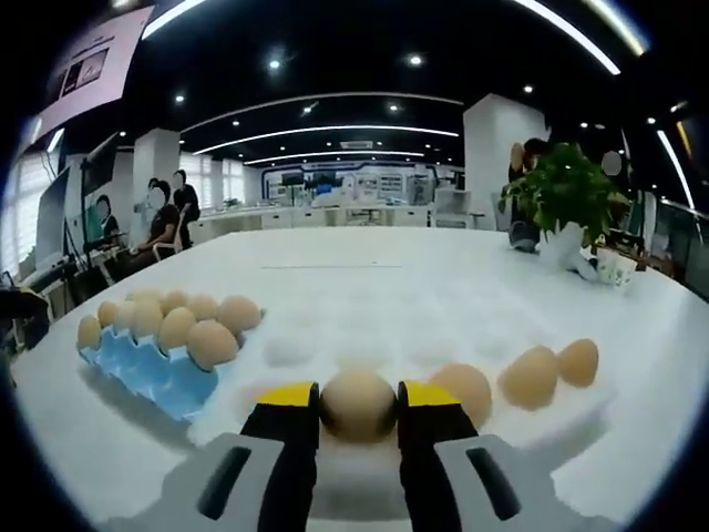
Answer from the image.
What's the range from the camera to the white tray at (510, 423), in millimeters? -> 86 millimeters
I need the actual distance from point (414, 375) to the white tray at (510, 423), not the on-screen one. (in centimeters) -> 7.2 centimeters
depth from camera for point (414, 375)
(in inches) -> 5.6 inches
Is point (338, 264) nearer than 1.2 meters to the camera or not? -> Yes
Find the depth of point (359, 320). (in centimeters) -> 21.0 centimeters
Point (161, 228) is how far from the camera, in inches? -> 61.0 inches
